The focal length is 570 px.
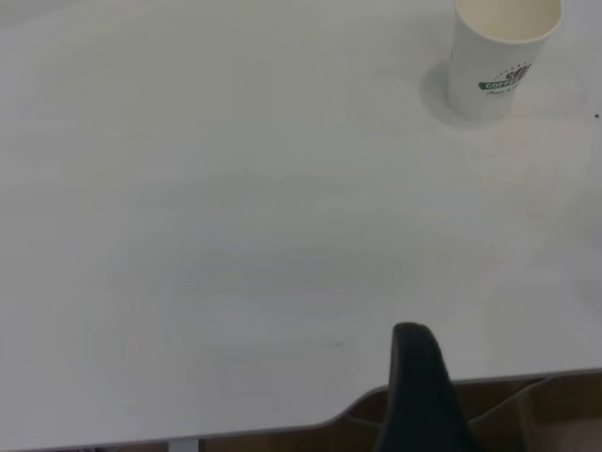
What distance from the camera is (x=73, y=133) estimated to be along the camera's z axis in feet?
1.90

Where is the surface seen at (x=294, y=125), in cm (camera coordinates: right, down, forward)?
(-1.3, -10.7, 57.5)

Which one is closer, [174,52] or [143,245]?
[143,245]

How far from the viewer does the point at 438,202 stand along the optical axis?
20.99 inches

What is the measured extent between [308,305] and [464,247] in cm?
14.8

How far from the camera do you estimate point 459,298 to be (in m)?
0.49

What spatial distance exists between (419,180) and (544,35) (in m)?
0.16

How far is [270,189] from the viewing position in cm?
54.5

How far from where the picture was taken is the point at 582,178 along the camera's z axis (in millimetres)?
539

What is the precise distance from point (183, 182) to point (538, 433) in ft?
3.17

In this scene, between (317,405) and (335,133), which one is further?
(335,133)

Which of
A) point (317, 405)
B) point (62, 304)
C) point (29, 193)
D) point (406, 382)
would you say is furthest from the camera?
point (29, 193)

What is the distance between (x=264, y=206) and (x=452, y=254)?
0.578 ft

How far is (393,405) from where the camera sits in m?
0.09

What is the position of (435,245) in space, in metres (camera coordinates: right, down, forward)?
(0.114, 0.011, 0.515)

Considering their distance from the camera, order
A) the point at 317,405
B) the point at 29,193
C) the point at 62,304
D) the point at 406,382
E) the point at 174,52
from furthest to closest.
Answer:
1. the point at 174,52
2. the point at 29,193
3. the point at 62,304
4. the point at 317,405
5. the point at 406,382

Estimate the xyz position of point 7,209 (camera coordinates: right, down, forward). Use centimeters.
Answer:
(-27.9, -2.2, 54.3)

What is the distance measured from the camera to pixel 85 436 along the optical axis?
1.494 ft

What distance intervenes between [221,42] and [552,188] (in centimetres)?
36.8

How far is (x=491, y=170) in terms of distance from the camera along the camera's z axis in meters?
0.55

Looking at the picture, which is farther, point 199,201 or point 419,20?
point 419,20

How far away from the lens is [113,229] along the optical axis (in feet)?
1.74

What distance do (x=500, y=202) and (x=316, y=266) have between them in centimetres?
18.0
